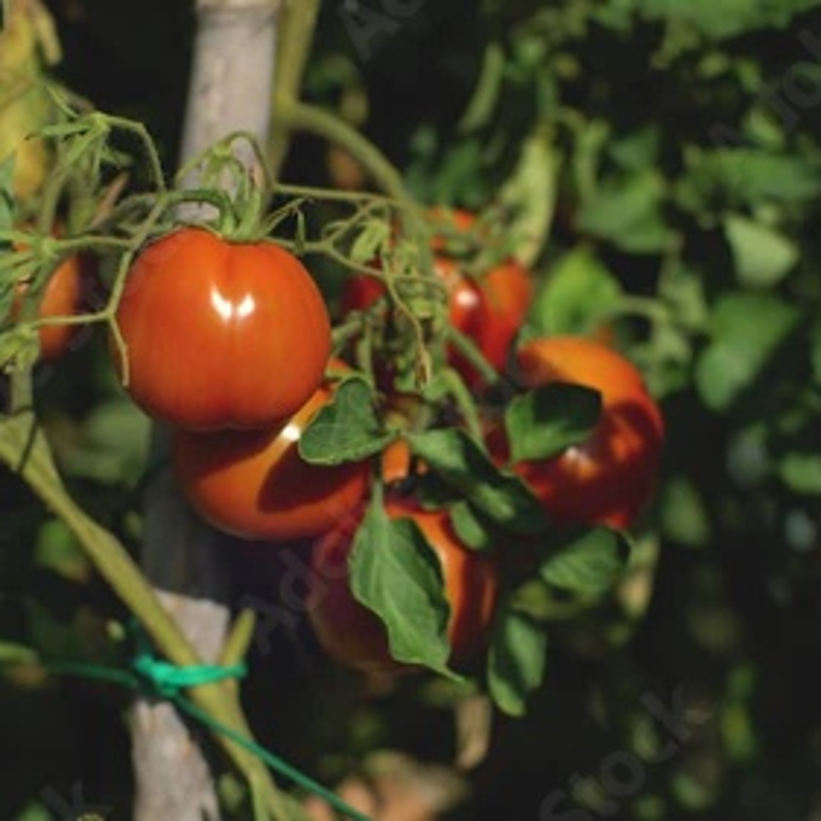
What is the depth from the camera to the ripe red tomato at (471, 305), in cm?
131.1
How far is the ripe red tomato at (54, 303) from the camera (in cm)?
119.8
